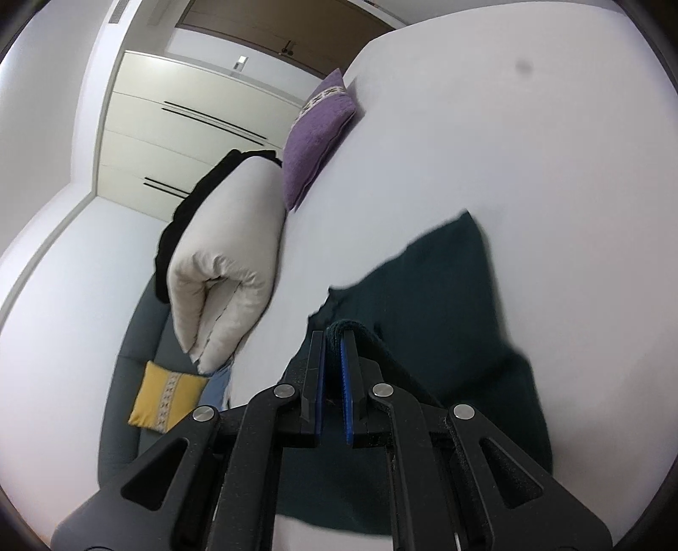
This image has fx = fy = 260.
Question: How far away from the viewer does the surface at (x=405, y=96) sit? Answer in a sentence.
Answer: It's 0.426 meters away.

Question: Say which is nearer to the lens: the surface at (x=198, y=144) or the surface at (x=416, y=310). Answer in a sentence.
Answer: The surface at (x=416, y=310) is closer.

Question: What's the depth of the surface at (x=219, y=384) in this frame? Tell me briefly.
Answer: 1.109 meters or so.

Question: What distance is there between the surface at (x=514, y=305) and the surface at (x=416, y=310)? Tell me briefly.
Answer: Just about 0.103 meters.

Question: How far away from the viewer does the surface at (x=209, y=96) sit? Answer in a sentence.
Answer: That's 1.584 meters.

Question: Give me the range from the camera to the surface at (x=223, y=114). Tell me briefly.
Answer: Roughly 1.723 meters from the viewpoint.

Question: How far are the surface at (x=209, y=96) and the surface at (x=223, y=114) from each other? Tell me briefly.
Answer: About 0.217 meters apart.

